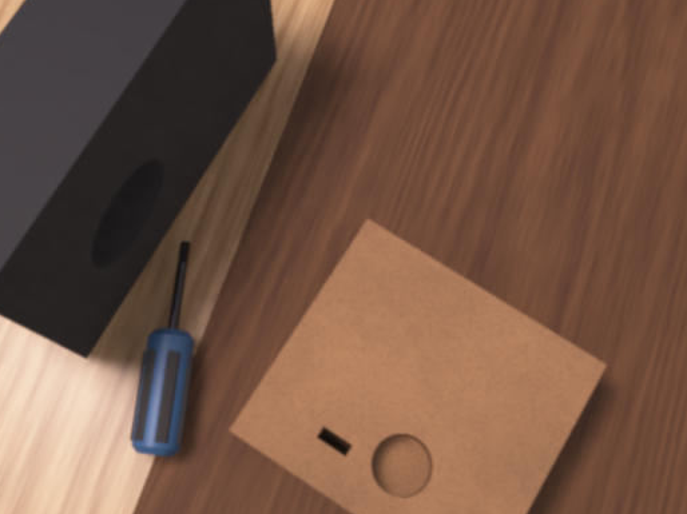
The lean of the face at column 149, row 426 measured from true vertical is 84 deg.
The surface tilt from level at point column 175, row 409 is 53 deg.
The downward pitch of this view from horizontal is 76 deg.
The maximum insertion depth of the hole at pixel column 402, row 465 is 0.013 m.
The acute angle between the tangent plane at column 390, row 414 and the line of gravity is 90 deg.
